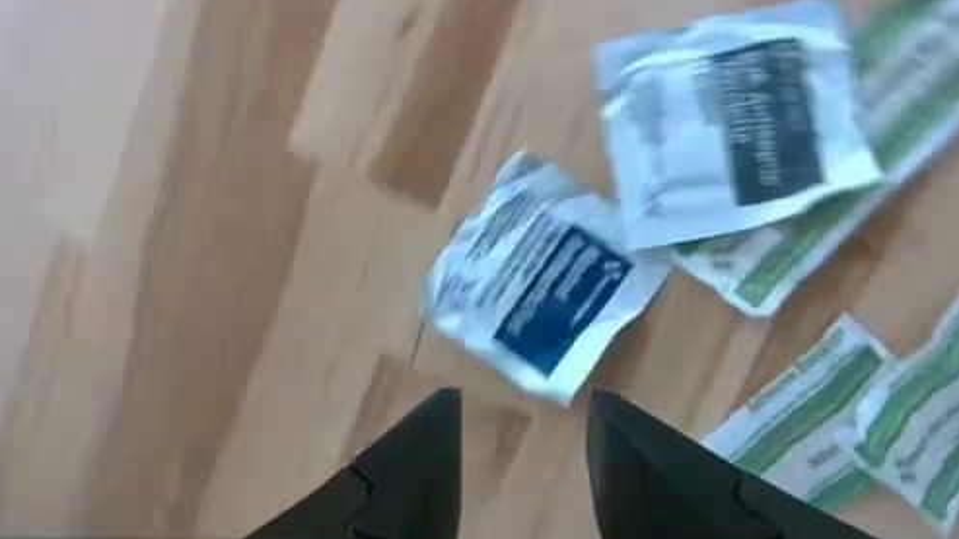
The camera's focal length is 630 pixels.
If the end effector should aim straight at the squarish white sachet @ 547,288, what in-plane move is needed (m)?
right 0.009 meters, then up 0.008 meters
